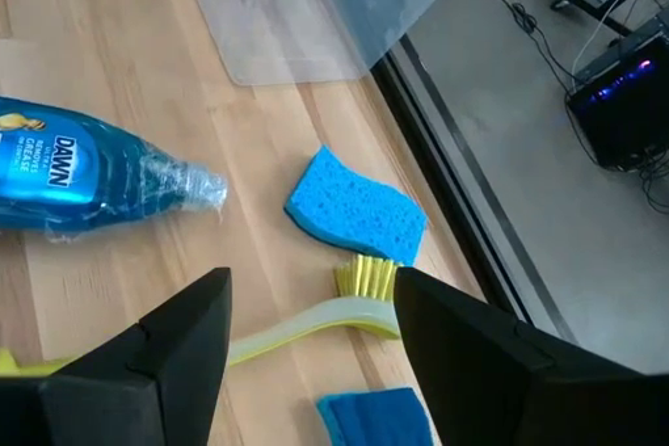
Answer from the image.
- To swap the soap bottle at (24, 164) and the blue sponge, which way should someone at the camera slide the blue sponge, left or right?
A. right
B. left
- B
- To switch this shot from landscape to portrait, suppose you rotate it a quarter turn to the right, clockwise. Would the soap bottle at (24, 164) then sit below or above the blue sponge?
A. below
B. above
- B
- If a fog effect that thickens with distance were added to this image, which of the blue sponge or the soap bottle at (24, 164) would stay more clearly visible?
A. the blue sponge
B. the soap bottle
- B
